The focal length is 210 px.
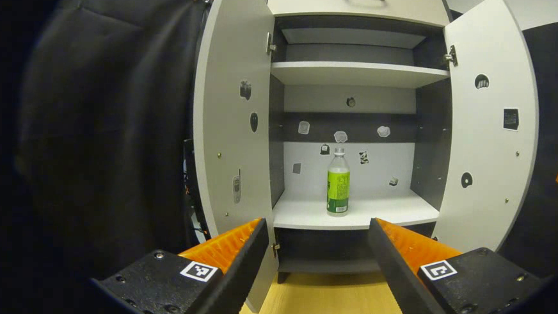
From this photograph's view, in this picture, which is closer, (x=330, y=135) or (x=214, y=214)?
(x=214, y=214)

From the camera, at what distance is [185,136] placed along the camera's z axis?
81.3 centimetres

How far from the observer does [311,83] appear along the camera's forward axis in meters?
0.643

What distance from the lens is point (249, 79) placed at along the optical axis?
1.069 ft

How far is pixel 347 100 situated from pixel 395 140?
0.234 metres

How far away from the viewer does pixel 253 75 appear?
0.338 meters

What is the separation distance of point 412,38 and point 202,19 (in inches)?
35.61

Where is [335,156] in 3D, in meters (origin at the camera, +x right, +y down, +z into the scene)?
(0.143, 0.001, 0.507)

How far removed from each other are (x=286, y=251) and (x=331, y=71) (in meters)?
0.629

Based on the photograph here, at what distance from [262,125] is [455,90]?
0.459m

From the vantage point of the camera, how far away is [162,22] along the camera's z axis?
521 millimetres

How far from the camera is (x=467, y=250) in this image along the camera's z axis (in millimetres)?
245

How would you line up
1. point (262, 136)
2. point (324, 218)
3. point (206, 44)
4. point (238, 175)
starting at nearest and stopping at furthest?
1. point (206, 44)
2. point (238, 175)
3. point (262, 136)
4. point (324, 218)

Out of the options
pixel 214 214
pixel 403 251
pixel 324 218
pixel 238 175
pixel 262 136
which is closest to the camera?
pixel 403 251

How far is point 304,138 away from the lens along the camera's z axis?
2.313 ft

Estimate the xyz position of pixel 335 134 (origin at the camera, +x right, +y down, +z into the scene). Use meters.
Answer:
(0.194, -0.085, 0.678)

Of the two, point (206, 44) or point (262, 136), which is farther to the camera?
point (262, 136)

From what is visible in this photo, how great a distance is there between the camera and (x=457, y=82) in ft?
1.007

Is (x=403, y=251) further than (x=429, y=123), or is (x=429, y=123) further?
(x=429, y=123)

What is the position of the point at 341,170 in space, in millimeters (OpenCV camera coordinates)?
(154, 40, 493)

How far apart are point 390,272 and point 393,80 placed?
59.3 centimetres

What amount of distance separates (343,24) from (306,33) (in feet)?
0.457

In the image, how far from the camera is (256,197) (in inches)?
15.52
